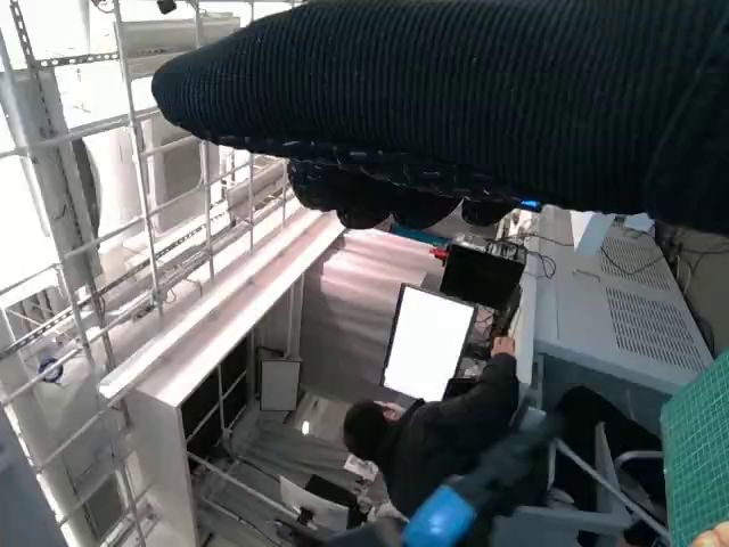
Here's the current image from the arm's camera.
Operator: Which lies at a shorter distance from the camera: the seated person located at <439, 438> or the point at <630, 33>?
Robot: The nearer one is the point at <630, 33>.
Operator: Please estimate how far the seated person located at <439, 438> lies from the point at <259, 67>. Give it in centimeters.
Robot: Somewhere around 124.6 cm.
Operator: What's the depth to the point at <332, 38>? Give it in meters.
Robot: Close to 0.065 m.
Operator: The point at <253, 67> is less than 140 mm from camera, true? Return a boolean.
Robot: True
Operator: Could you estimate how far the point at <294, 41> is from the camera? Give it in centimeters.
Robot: Its depth is about 6.8 cm.
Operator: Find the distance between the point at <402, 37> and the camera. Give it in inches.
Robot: Maybe 2.4 in.
